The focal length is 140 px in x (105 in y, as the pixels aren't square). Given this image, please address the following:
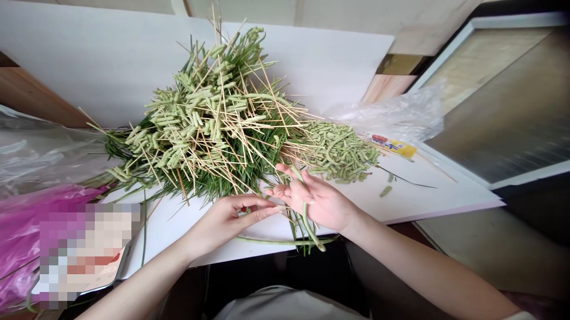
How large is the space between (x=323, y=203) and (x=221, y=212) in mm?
136

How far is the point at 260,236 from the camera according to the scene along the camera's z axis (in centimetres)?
27.6

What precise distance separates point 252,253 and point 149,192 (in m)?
0.299

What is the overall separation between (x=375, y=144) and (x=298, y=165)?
0.326 meters

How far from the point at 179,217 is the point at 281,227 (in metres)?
0.220

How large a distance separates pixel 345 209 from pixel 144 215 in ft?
1.286

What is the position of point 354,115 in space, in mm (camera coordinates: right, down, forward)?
(262, -220, 496)

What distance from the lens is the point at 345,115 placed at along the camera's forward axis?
51.2 centimetres

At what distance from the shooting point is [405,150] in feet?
1.700

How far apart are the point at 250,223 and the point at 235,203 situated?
4.0cm

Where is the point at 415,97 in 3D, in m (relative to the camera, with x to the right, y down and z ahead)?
(0.394, -0.251, 0.410)

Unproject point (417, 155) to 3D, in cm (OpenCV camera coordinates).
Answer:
(48.6, -3.2, 49.9)

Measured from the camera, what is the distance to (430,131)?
510 millimetres

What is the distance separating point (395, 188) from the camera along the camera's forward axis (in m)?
0.381

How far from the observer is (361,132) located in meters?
0.606

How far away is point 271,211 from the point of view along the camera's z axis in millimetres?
200

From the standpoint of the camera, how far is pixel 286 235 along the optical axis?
0.281m

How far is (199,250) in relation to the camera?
161 mm
